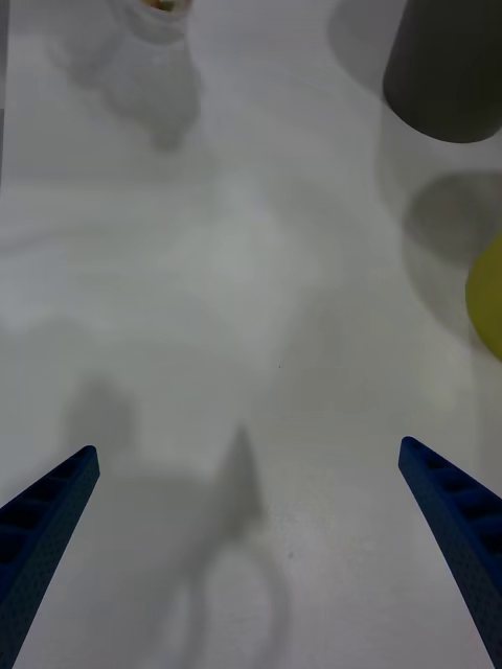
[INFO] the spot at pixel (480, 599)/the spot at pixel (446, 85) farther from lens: The spot at pixel (446, 85)
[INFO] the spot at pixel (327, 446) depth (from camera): 33 cm
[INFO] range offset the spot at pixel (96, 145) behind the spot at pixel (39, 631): 16 cm
